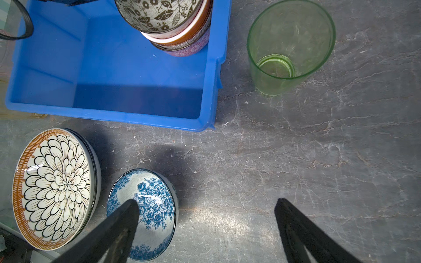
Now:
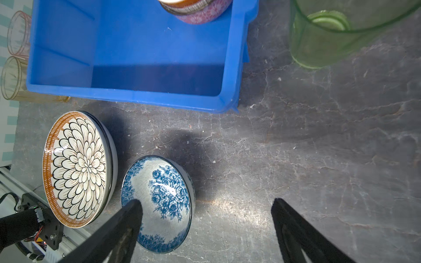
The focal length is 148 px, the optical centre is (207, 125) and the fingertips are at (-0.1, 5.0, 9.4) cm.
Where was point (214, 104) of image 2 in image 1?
[194, 125]
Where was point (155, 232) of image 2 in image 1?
[140, 242]
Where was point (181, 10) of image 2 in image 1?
[166, 47]
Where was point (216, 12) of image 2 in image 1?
[195, 50]
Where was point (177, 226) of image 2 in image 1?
[161, 234]
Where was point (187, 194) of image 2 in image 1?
[172, 204]
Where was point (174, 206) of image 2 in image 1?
[159, 216]
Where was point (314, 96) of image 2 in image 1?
[272, 116]
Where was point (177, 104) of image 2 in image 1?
[163, 124]
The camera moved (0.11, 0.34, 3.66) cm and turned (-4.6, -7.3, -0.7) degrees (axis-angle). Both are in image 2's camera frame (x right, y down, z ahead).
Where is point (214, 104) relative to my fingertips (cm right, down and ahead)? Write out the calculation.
In image 1: (194, 125)
Lens distortion: small
With the camera's turn undone = (194, 125) rotated by (4.6, 7.3, 0.7) degrees = (213, 113)
Shift in y = 113 - 104 = 9 px, too small to triangulate
Depth by eye ≈ 12.4 cm
Right of the camera = (x - centre x) * depth / focal length = (214 - 207) * 12.4 / 148 = 0.6 cm
Down from the camera = (y - centre y) * depth / focal length = (104 - 125) * 12.4 / 148 = -1.8 cm
From the fingertips = (right, down, depth) - fingertips = (0.6, -1.8, 12.4) - (-0.1, 5.0, 9.4) = (0.7, -6.8, 3.0) cm
Is that point where the fingertips would close? no
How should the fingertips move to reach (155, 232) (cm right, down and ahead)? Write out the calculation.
In image 1: (140, 242)
Lens distortion: small
With the camera's turn undone = (140, 242) rotated by (4.6, 7.3, 0.7) degrees = (163, 218)
Shift in y = 218 - 232 = -14 px
Pixels from centre = 218 - 125 = 93 px
Depth = (focal length * move down - pixels from centre * move ahead) / shift = (148 * 0.34 - 93 * 3.66) / (-14) = (50.32 - 340.38) / (-14) = -290.06 / (-14) = 20.7 cm
Right of the camera ≈ -7.3 cm
Down from the camera ≈ 14.0 cm
From the fingertips = (right, down, depth) - fingertips = (-7.3, 14.0, 20.7) - (-0.1, 5.0, 9.4) = (-7.2, 9.0, 11.3) cm
Is that point where the fingertips would close? no
